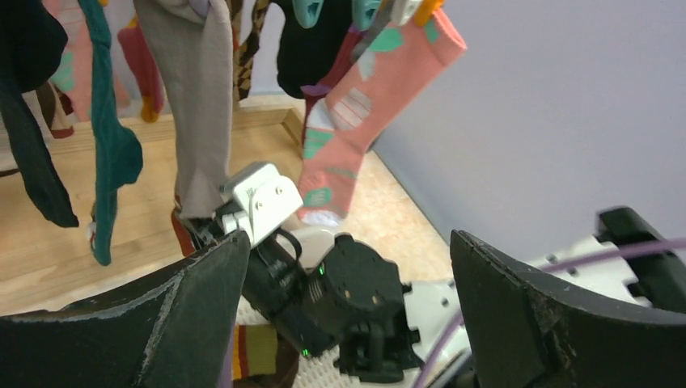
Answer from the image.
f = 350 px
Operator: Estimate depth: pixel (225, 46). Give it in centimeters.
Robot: about 21.0 cm
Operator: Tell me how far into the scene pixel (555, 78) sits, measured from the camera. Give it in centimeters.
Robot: about 64.3 cm
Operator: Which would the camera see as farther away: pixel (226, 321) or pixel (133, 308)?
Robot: pixel (226, 321)
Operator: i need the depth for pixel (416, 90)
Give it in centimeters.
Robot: about 38.6 cm
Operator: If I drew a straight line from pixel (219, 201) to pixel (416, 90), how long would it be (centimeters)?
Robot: about 24.2 cm
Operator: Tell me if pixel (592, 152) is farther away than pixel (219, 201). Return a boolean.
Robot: true
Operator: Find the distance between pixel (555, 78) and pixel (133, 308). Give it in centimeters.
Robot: about 75.3 cm
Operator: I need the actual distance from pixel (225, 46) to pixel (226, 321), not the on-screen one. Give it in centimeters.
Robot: about 16.4 cm
